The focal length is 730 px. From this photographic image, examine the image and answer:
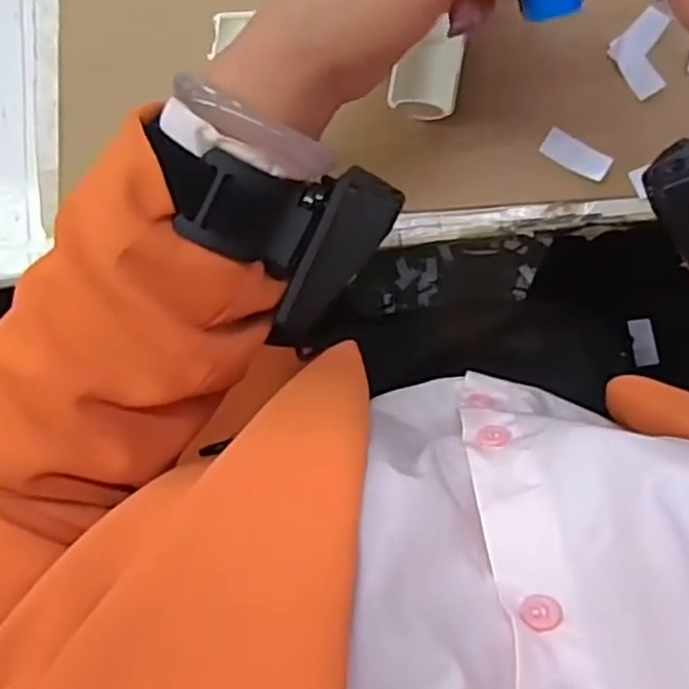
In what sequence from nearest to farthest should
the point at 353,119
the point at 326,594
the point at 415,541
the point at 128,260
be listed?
the point at 326,594 < the point at 415,541 < the point at 128,260 < the point at 353,119

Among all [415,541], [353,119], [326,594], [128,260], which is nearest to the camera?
[326,594]

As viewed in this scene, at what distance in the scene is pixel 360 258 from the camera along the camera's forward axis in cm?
30.7

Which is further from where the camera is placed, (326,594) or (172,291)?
(172,291)

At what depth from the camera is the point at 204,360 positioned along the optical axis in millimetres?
286

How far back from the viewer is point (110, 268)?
0.263m

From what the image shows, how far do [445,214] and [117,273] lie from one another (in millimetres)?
179

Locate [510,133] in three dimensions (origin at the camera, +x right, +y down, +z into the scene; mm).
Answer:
(86, -110, 363)

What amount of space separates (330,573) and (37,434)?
133mm

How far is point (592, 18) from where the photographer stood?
350 mm

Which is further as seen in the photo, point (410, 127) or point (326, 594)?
point (410, 127)

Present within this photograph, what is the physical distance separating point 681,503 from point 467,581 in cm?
6.9

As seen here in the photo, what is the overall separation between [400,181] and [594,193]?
0.100m

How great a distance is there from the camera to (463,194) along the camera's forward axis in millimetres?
372

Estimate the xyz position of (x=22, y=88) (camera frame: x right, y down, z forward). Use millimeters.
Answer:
(-176, -141, 391)

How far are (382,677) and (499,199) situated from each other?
24.7cm

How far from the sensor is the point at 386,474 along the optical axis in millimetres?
250

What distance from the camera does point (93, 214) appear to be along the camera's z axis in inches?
10.41

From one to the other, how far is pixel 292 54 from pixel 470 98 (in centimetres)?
14.7

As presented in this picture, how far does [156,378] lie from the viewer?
282 millimetres

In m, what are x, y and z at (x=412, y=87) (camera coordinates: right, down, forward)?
(0.034, -0.127, 0.344)

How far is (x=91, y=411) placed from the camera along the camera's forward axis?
0.280 meters

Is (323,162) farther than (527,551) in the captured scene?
Yes
